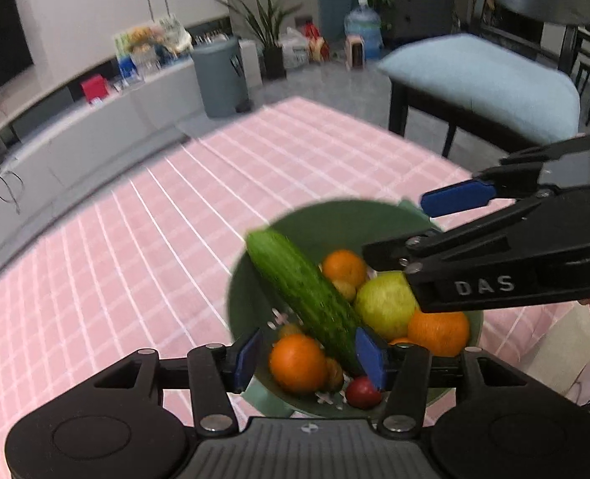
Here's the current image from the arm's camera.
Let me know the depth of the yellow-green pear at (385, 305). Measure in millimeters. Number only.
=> 233
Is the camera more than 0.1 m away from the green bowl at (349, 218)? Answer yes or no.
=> yes
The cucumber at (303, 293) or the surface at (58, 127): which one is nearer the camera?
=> cucumber at (303, 293)
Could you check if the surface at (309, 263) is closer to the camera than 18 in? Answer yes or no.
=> yes
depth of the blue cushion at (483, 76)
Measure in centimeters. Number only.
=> 46.5
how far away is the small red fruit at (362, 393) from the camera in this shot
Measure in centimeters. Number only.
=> 20.9
